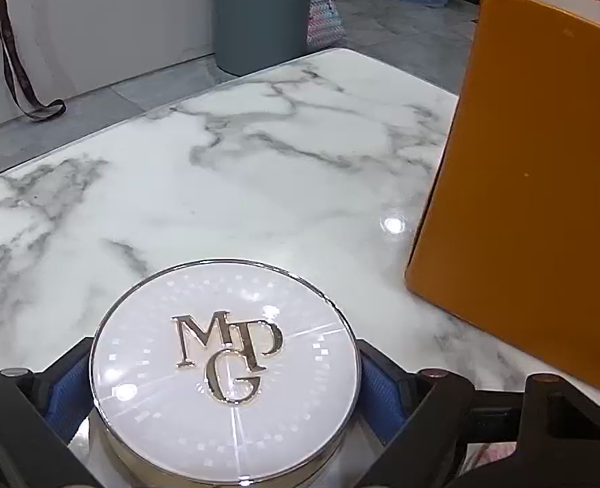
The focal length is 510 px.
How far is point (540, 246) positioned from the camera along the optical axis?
0.497 feet

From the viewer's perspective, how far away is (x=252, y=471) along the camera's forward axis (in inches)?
4.15

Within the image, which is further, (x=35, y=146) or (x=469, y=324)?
(x=35, y=146)

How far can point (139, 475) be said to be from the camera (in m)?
0.107

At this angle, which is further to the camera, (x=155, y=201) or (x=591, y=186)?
(x=155, y=201)

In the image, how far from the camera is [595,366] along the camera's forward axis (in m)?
0.161

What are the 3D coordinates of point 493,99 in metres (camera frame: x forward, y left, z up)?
(0.135, -0.056, 0.040)

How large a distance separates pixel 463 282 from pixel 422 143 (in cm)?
12.9

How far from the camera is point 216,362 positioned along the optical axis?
0.410ft

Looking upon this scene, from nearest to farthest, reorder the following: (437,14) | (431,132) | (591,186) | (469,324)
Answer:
(591,186), (469,324), (431,132), (437,14)

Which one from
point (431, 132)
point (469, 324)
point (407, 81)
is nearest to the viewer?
point (469, 324)

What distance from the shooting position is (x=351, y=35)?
5.173 feet

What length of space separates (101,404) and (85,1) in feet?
3.709

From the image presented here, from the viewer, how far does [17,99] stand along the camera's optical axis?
983mm

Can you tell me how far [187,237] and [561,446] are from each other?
165 mm

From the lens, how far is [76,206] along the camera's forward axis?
0.695ft

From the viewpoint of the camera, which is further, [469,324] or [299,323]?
[469,324]

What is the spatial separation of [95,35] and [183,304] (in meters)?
1.127

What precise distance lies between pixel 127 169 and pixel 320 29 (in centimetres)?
130.0

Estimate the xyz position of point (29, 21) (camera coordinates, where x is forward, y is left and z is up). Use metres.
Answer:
(0.909, 0.568, 0.479)

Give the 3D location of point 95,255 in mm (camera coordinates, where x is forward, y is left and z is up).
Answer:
(191, 81, -5)

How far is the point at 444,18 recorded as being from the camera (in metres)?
1.919

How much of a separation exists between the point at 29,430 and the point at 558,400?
9.7 cm
